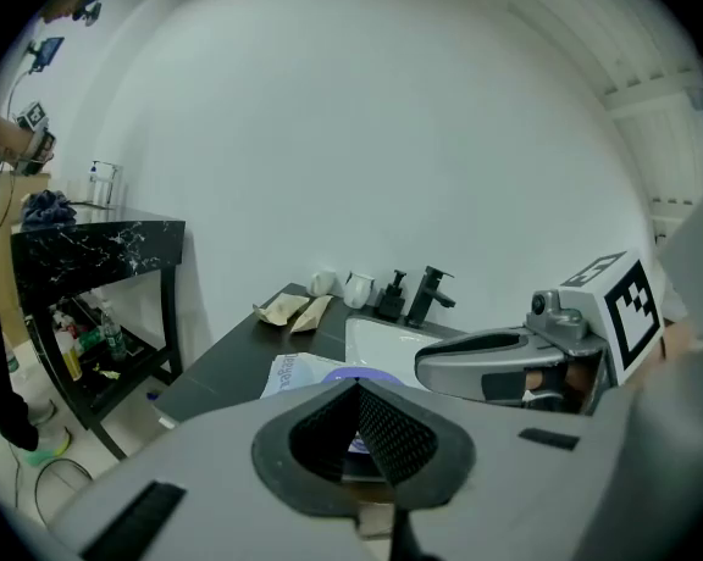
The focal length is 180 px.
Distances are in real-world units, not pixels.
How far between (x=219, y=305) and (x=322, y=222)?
1.472 feet

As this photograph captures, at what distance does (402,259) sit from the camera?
518 millimetres

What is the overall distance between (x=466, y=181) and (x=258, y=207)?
0.603 metres

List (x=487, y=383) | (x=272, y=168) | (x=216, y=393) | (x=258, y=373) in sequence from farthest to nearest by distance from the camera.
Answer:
(x=272, y=168) > (x=258, y=373) > (x=216, y=393) > (x=487, y=383)

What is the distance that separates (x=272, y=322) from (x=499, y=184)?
696mm

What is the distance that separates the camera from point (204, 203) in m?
0.466

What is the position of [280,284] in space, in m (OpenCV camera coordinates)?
(-0.214, 0.012, 0.532)

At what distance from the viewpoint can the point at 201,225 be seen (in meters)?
0.482

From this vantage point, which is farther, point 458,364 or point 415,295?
point 415,295

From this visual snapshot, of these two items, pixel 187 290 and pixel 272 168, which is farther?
pixel 187 290

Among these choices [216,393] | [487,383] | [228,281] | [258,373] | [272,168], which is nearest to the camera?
[487,383]

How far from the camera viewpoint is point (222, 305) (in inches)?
21.57

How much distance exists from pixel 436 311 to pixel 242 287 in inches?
24.65

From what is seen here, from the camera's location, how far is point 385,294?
0.494 m

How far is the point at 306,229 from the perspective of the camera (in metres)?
0.499

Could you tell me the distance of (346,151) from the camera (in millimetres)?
452

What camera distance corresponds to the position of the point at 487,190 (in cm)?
44.9

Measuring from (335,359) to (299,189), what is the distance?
0.442 metres

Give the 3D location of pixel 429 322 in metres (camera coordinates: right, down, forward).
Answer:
(0.255, 0.137, 0.567)

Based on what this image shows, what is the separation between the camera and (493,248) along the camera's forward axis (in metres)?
0.492

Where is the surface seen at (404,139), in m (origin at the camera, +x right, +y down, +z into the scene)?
(0.146, -0.395, 0.437)

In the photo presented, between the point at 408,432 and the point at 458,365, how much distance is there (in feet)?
0.210
